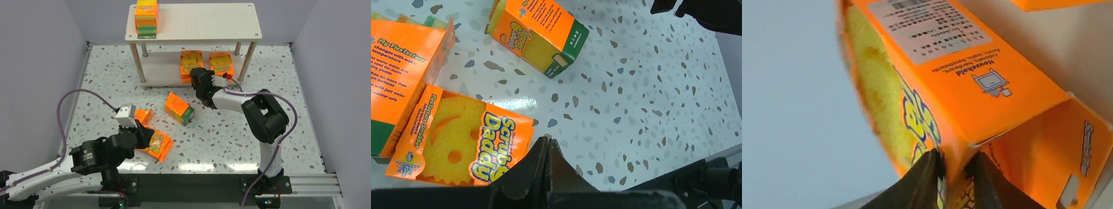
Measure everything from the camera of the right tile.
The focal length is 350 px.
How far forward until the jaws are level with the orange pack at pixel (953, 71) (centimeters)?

1.2 centimeters

